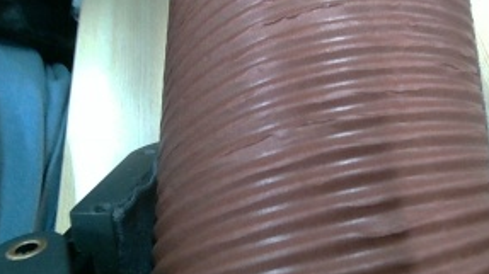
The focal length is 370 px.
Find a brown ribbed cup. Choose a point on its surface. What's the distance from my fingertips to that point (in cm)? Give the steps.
Where the fingertips would meet: pixel (311, 164), depth ≈ 11.2 cm
Brown ribbed cup: pixel (329, 245), depth ≈ 5.1 cm
Forward = object depth − fingertip depth = 5.1 − 11.2 = -6.1 cm
Right of the fingertips ≈ -0.2 cm
Down from the fingertips ≈ 0.8 cm
Distance = √(forward² + right² + down²) = √((-6.1)² + (-0.2)² + 0.8²) = 6.2 cm
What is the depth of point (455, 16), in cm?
6.8
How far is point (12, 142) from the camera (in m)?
0.20
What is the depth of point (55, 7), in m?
0.31
